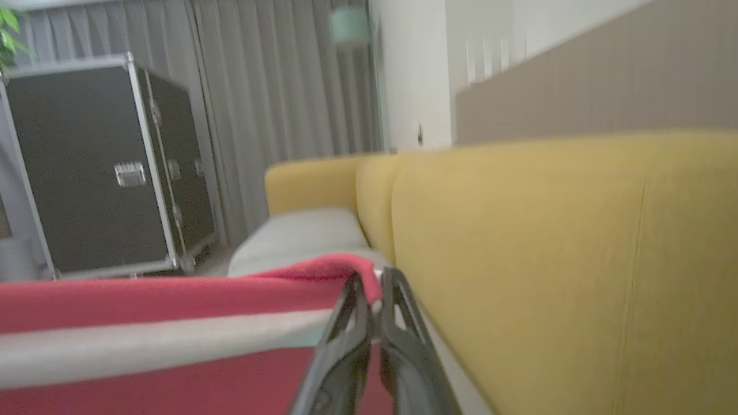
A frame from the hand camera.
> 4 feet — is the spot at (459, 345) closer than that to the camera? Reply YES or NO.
YES
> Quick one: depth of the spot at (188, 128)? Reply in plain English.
The depth is 9 feet.
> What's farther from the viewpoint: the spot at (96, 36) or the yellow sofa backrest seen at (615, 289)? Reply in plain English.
The spot at (96, 36) is farther.
